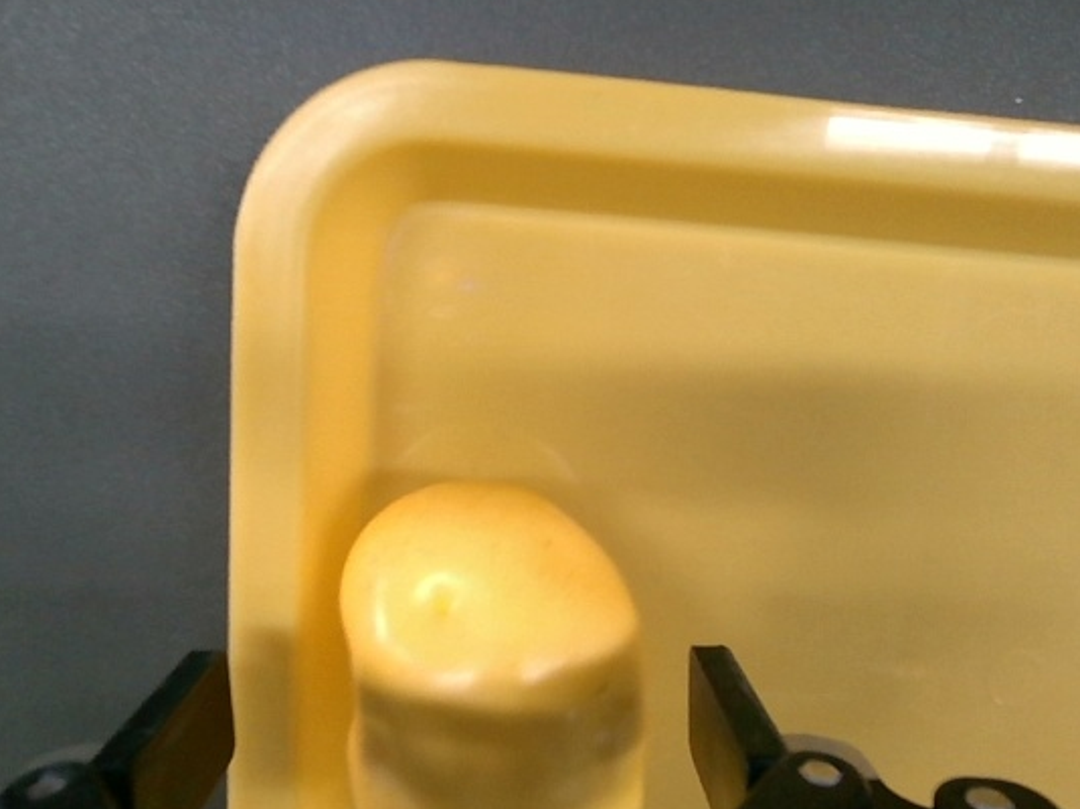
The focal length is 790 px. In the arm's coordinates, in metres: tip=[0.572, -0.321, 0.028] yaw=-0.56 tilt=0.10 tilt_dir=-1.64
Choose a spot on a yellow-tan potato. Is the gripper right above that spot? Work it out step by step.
Yellow-tan potato: pixel (488, 658)
Where the gripper would land: (462, 699)
Gap right in the picture ≈ 0.006 m
Gap up in the picture ≈ 0.017 m
Picture right, in the arm's axes = (cos(yaw), sin(yaw)) = (cos(-0.56), sin(-0.56)) = (0.847, -0.531)
Picture up, in the arm's axes = (-sin(yaw), cos(yaw)) = (0.531, 0.847)
Move = gap right × picture right + gap up × picture up = 0.006 × (0.847, -0.531) + 0.017 × (0.531, 0.847) = (0.014, 0.011) m
Target = tip + move = (0.572, -0.321) + (0.014, 0.011) = (0.586, -0.310) m
Distance to move = √(0.014² + 0.011²) = 0.018 m
Lined up (within 0.02 m)? 0.018 < 0.02, so yes
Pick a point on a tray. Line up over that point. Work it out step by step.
Tray: pixel (789, 413)
Where the gripper would land: (462, 699)
Gap right in the picture ≈ 0.080 m
Gap up in the picture ≈ 0.053 m
Picture right, in the arm's axes = (cos(yaw), sin(yaw)) = (cos(-0.56), sin(-0.56)) = (0.847, -0.531)
Picture up, in the arm's axes = (-sin(yaw), cos(yaw)) = (0.531, 0.847)
Move = gap right × picture right + gap up × picture up = 0.080 × (0.847, -0.531) + 0.053 × (0.531, 0.847) = (0.096, 0.002) m
Target = tip + move = (0.572, -0.321) + (0.096, 0.002) = (0.668, -0.319) m
Distance to move = √(0.096² + 0.002²) = 0.096 m
Already lined up (within 0.02 m)? 0.096 ≥ 0.02, so no
